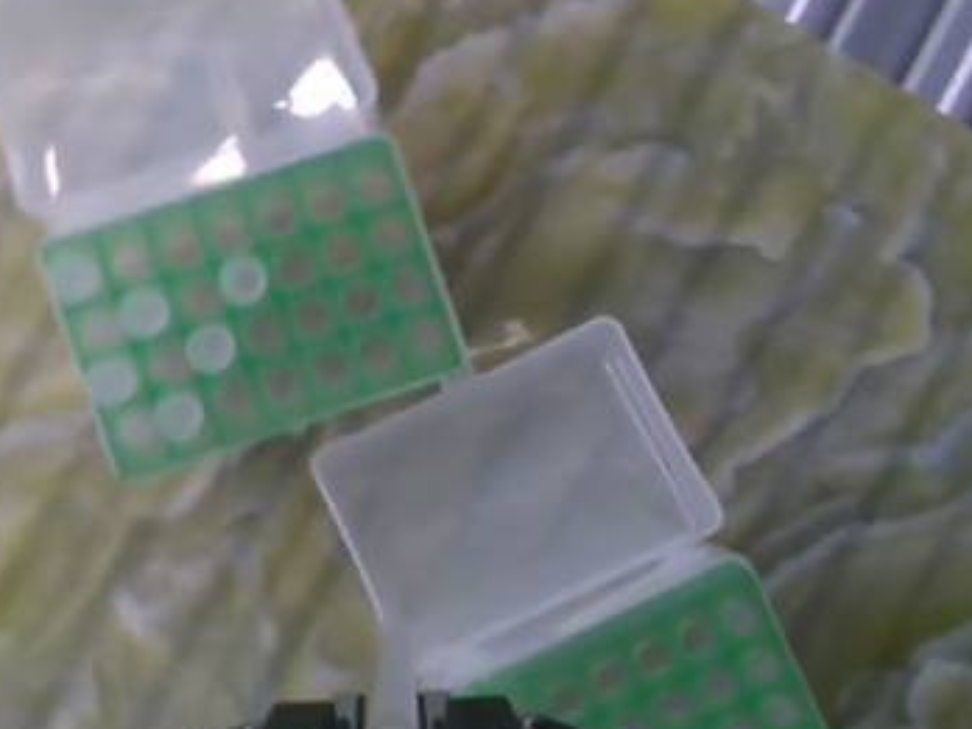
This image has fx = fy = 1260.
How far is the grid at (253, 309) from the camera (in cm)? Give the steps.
True size ≈ 12.1 cm
Edge pixels: (79, 365), (432, 252)
Size in pixels = √((432 - 79)² + (365 - 252)²) = 371 px
Distance = focal length × true size / size in pixels = 1260 × 12.1 / 371 = 41.1 cm
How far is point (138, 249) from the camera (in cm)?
41.0
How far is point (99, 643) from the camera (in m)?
0.55
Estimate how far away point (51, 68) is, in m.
0.54
